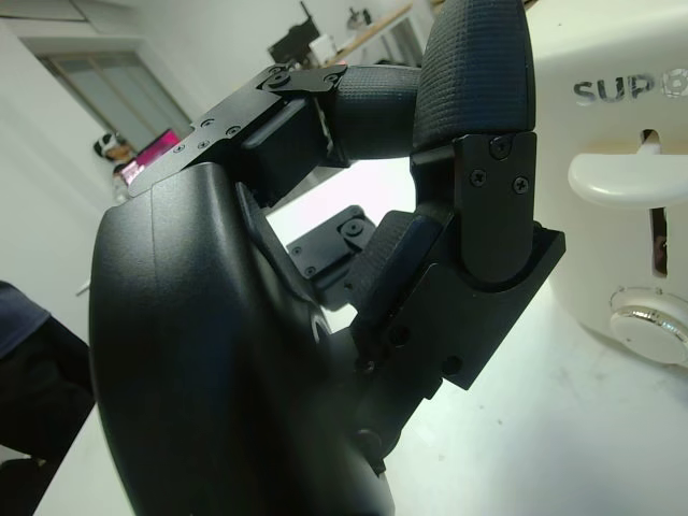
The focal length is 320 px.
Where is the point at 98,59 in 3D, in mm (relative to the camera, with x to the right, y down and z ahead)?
(-2085, -1665, 2760)

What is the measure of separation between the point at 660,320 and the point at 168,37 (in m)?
4.128

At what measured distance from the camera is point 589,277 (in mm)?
136

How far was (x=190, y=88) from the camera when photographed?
3.390 m

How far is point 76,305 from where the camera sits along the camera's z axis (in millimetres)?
1676

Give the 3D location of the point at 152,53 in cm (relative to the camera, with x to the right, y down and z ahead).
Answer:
(-186.7, -199.2, 321.9)

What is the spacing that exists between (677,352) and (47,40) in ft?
11.355

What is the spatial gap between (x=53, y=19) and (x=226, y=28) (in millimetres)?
1366

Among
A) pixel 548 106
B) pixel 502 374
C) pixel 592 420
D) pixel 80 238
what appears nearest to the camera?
pixel 548 106

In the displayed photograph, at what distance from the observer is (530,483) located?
0.135m

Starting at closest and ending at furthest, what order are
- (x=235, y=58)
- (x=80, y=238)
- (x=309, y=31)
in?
1. (x=80, y=238)
2. (x=309, y=31)
3. (x=235, y=58)

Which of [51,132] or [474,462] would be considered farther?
[51,132]

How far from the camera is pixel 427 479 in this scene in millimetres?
159

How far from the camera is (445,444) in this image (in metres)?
0.166

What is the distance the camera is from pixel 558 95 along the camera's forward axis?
0.308 ft

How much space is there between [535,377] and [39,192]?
93.94 inches

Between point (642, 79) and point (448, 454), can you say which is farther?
point (448, 454)

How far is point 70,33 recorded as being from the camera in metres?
2.383

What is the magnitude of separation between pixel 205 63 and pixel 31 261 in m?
2.565

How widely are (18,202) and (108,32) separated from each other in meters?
2.004

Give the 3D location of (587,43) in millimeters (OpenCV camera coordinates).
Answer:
(65, -53, 81)

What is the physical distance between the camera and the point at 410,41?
276.0cm

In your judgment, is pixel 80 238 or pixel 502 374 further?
pixel 80 238
